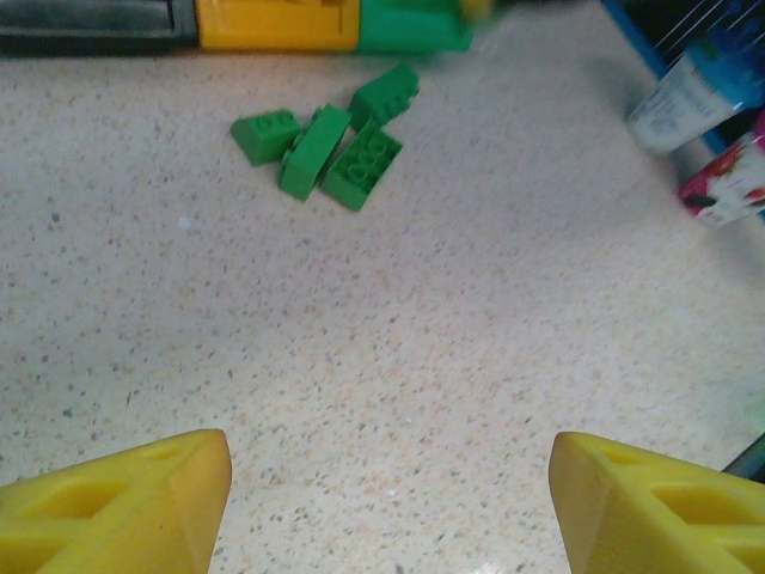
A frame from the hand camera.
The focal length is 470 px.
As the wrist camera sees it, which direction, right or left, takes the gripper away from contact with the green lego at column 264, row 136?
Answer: right
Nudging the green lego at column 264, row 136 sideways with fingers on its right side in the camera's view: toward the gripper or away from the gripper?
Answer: away from the gripper
